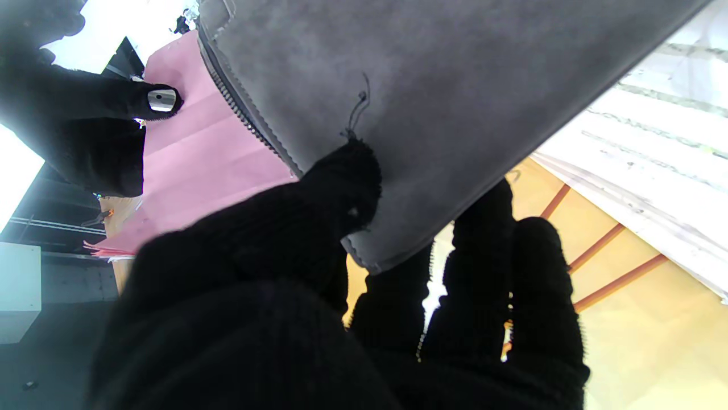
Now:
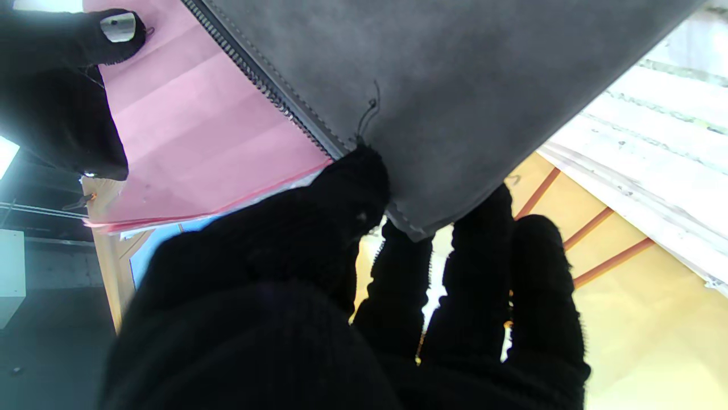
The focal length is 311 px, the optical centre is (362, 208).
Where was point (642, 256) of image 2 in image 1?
[656, 273]
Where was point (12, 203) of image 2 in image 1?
[30, 218]
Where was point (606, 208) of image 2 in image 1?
[617, 225]
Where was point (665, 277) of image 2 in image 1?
[680, 294]
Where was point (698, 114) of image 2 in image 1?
[704, 141]
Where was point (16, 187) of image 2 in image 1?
[35, 203]
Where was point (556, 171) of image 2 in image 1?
[566, 187]
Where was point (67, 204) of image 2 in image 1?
[85, 220]
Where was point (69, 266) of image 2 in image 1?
[83, 280]
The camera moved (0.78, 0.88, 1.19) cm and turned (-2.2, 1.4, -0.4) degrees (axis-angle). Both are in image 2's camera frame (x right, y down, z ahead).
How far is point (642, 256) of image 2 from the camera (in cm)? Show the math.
In image 1: (656, 273)
Lens distortion: small
Without the rotation = (656, 273) rotated by (2.2, -1.4, 0.4) degrees = (639, 261)
Shift in y = 261 - 256 = 5 px, too small to triangulate
Estimated depth ≈ 42.7 cm
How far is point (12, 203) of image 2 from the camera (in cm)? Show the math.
In image 1: (30, 218)
Lens distortion: too large to triangulate
Estimated depth ≈ 204.5 cm
